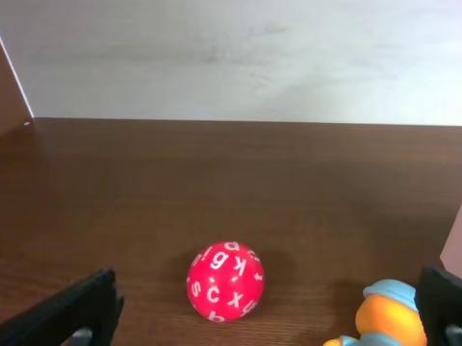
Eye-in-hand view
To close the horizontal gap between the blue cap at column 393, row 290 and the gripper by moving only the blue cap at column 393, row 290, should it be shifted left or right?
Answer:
Left
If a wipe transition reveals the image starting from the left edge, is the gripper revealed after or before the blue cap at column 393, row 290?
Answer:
Before
